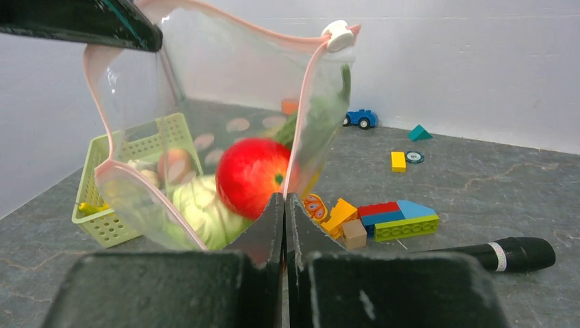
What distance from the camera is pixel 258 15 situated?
0.728m

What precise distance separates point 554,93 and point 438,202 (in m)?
0.308

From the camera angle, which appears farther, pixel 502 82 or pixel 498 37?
pixel 502 82

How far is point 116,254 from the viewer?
0.034 m

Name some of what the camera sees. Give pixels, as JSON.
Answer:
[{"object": "tomato", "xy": [252, 175]}, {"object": "green cabbage", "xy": [202, 210]}, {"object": "white slider", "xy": [336, 35]}]

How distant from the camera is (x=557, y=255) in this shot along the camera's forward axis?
404mm

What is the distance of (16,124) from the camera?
2.148ft

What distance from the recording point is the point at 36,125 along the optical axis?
2.255 feet

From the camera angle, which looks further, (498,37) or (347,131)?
(347,131)

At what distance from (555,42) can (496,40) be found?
0.085 metres

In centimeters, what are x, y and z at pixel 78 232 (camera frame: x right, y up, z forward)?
(-39.0, -12.6, 54.5)

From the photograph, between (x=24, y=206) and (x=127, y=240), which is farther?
(x=24, y=206)

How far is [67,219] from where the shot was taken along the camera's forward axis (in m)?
0.578

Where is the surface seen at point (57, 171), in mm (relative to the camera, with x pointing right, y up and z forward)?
(-588, -16, 746)

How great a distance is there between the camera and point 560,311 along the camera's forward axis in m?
0.349

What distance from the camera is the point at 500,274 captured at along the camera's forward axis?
392 mm

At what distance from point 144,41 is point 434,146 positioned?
601 millimetres

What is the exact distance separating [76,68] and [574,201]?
1071 mm
